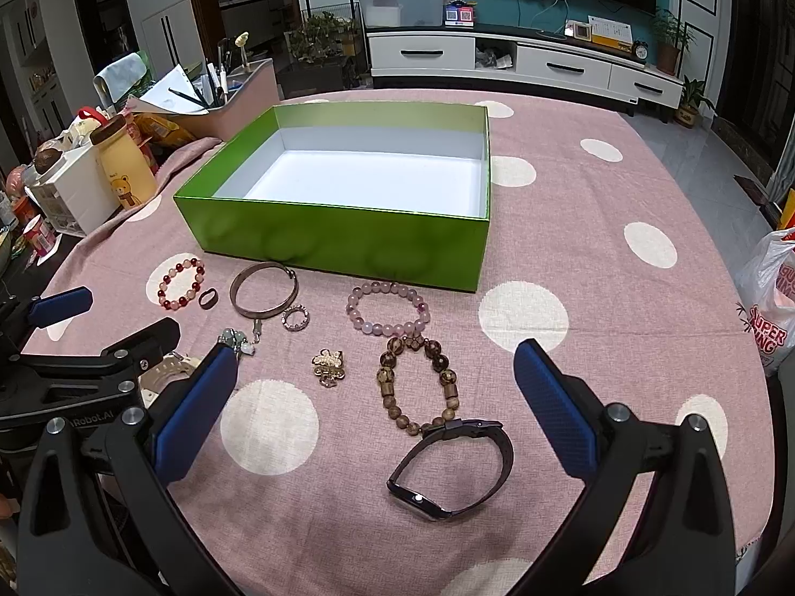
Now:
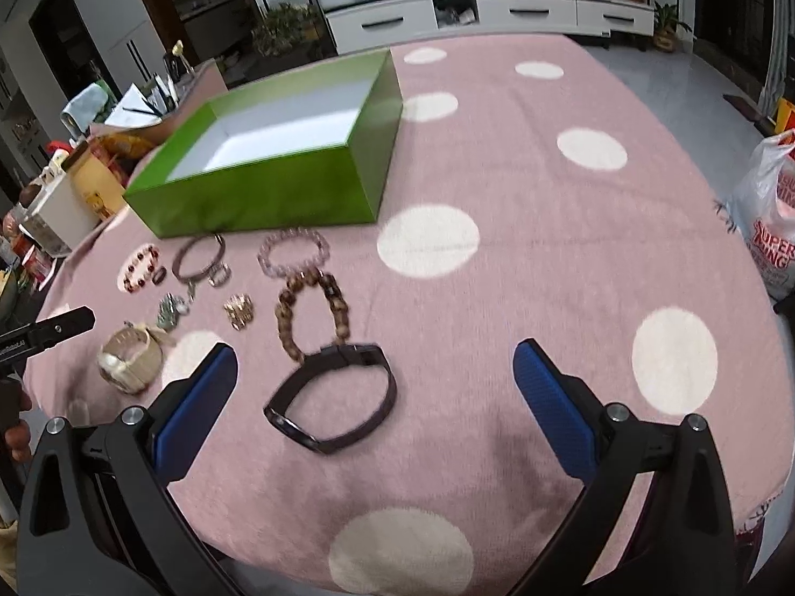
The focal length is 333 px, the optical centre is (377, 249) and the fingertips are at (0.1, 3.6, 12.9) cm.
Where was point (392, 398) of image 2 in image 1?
[507, 470]
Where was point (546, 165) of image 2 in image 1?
[617, 257]
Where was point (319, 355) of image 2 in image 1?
[443, 429]
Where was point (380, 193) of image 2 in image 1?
[480, 263]
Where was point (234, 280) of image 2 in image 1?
[314, 326]
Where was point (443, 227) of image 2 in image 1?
[537, 306]
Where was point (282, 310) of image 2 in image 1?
[386, 375]
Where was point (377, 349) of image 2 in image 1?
[498, 427]
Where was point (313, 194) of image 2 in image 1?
[411, 251]
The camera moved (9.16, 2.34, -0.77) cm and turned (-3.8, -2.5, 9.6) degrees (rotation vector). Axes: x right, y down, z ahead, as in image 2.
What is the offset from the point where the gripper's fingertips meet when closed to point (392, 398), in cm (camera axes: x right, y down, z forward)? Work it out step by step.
Same point in image 1: (507, 470)
Lens distortion: too large to triangulate
Estimated depth ≈ 16.0 cm
Right of the camera ≈ 0.8 cm
Down from the camera ≈ 7.7 cm
Offset = (right, down, depth) - fingertips = (0.8, 7.7, 16.0) - (0.1, 3.6, 12.9) = (0.7, 4.1, 3.1) cm
Between the fingers? no
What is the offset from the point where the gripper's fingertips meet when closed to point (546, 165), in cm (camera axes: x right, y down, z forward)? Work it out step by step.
Same point in image 1: (617, 257)
Lens distortion: too large to triangulate
Estimated depth ≈ 25.2 cm
Right of the camera ≈ 14.5 cm
Down from the camera ≈ -7.1 cm
Offset = (right, down, depth) - fingertips = (14.5, -7.1, 25.2) - (0.1, 3.6, 12.9) = (14.4, -10.7, 12.3) cm
Between the fingers? no
